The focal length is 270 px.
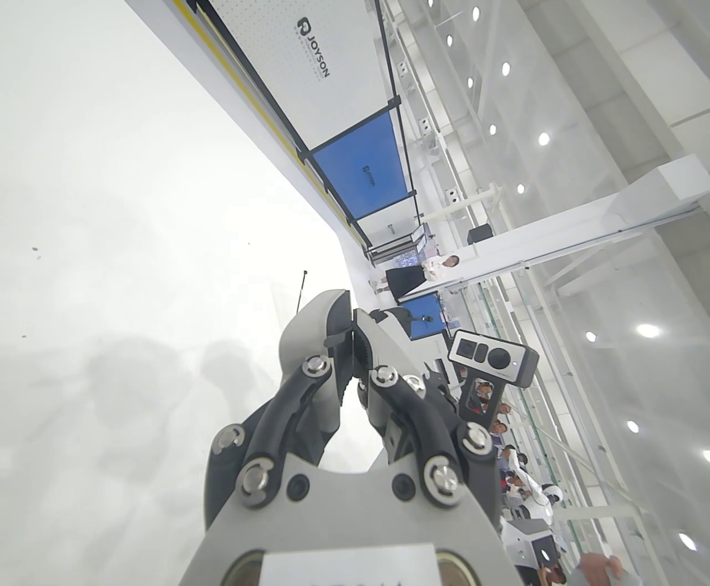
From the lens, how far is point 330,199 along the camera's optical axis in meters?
2.82

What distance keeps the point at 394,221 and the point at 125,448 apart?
344.8cm

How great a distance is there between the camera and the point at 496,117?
345.9 centimetres

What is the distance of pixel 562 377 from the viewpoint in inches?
145.53

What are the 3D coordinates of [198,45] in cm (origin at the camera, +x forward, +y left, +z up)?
(139.7, 86.5, 151.3)

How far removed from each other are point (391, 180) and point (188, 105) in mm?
2611

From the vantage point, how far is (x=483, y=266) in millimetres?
2501

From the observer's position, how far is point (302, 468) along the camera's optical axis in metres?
0.07

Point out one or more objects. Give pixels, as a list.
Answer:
- thin black zip tie (300, 292)

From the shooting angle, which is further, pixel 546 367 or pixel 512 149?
pixel 546 367

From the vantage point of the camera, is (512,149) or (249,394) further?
(512,149)

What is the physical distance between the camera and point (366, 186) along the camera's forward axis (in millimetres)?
2670

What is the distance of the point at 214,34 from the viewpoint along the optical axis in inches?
60.55

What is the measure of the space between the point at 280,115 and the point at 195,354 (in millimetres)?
2323

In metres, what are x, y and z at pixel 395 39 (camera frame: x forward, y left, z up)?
(4.006, -0.763, 4.370)

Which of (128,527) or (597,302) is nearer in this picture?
(128,527)

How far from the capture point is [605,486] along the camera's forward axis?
3219 mm

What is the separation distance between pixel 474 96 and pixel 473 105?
11.4 centimetres
